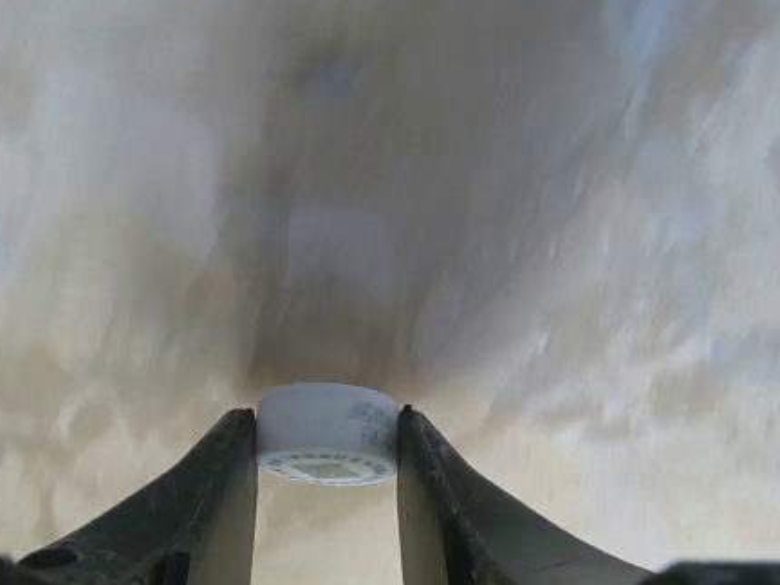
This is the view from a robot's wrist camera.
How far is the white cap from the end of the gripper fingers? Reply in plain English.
From the end effector fingertips to the white cap it is 1.7 cm.
